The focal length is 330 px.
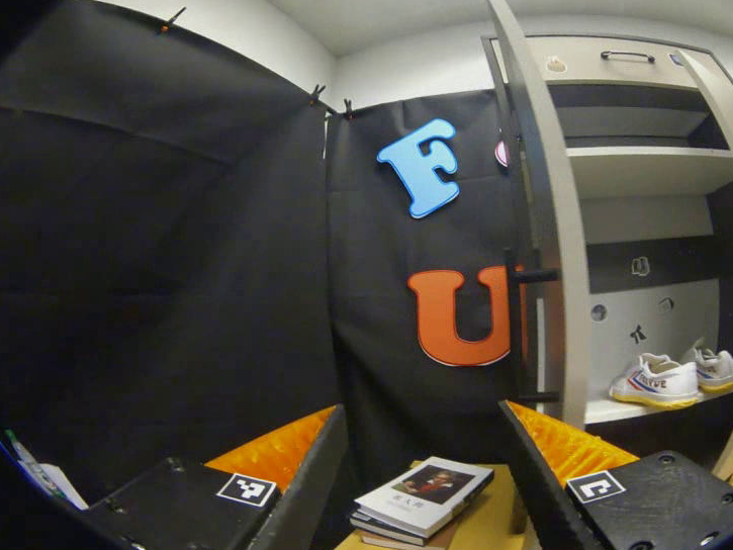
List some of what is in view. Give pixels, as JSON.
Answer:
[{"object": "shoe cabinet", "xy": [642, 173]}]

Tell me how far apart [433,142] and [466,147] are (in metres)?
0.091

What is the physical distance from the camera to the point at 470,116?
2.415 ft

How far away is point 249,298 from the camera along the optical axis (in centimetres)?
60.9

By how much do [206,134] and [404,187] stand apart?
50.3 centimetres

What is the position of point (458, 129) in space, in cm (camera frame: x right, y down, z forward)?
(22.8, -43.6, 74.7)

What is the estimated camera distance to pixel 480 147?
0.721m

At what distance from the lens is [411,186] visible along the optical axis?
30.48 inches

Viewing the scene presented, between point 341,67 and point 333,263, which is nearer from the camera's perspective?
point 333,263

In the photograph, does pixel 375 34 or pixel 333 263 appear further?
pixel 375 34

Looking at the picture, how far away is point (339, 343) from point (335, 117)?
72.6 cm

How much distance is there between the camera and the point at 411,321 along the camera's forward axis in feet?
2.427

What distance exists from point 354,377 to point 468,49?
152.8 centimetres

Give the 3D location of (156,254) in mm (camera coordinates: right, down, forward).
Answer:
(-363, -35, 465)

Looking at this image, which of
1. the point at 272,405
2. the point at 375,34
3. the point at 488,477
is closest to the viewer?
the point at 488,477

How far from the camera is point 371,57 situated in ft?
4.179

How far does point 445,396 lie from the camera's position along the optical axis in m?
0.689

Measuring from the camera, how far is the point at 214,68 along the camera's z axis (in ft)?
1.701
